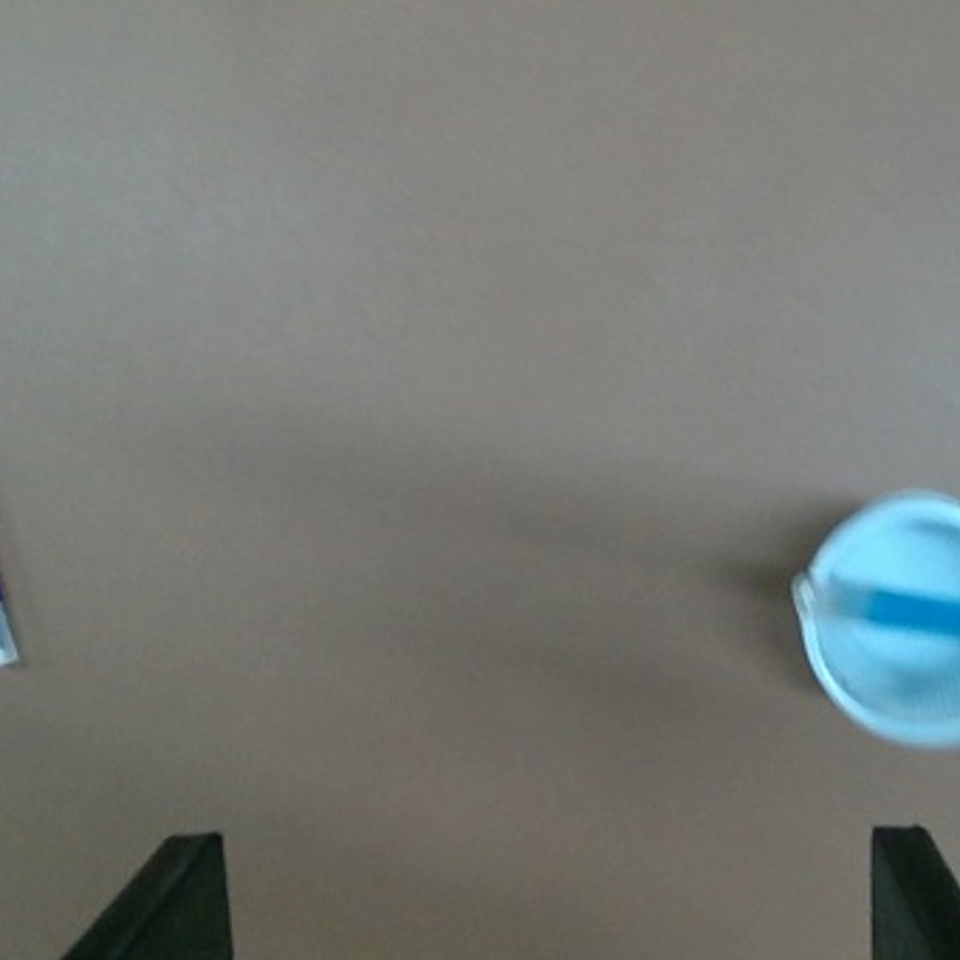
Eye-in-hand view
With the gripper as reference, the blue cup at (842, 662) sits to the right.
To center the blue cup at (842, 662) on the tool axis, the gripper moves 4.3 inches right and 2.7 inches down.
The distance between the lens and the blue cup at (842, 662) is 18.7 inches.
